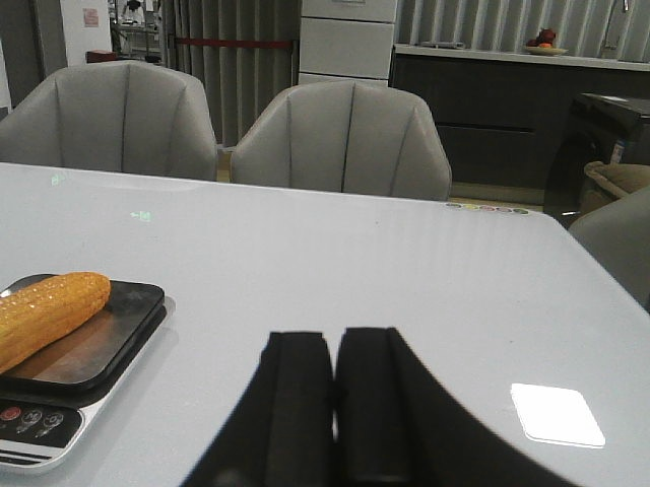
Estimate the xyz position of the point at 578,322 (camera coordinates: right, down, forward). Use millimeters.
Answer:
(264, 93, 520)

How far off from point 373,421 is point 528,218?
79.8 centimetres

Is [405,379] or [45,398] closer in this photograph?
[405,379]

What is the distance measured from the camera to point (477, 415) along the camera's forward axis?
0.382 metres

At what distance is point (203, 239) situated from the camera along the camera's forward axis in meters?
0.652

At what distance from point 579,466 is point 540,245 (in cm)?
41.6

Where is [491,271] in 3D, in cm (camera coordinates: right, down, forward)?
(20.8, 4.9, 61.9)

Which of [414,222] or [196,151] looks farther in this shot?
[196,151]

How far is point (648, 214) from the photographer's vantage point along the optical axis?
28.31 inches

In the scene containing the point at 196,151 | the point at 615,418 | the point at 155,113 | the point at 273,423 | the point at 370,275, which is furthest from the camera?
the point at 155,113

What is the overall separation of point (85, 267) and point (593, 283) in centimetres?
59.3

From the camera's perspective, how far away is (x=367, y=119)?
113.1 cm

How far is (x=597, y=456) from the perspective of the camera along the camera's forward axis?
1.152 ft

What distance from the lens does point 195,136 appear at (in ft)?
3.560

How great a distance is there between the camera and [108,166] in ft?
3.877

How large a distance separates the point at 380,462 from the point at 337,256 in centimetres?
55.4

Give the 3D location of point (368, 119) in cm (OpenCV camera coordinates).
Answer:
(10.4, -25.4, 113.0)

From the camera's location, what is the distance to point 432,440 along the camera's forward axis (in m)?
0.074

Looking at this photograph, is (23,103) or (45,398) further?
(23,103)

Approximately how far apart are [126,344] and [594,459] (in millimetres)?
347

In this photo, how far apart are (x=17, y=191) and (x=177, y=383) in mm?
557

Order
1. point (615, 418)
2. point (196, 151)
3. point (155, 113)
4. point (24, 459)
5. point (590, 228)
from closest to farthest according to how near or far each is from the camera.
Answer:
point (24, 459), point (615, 418), point (590, 228), point (196, 151), point (155, 113)

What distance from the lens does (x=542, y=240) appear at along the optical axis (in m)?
0.727
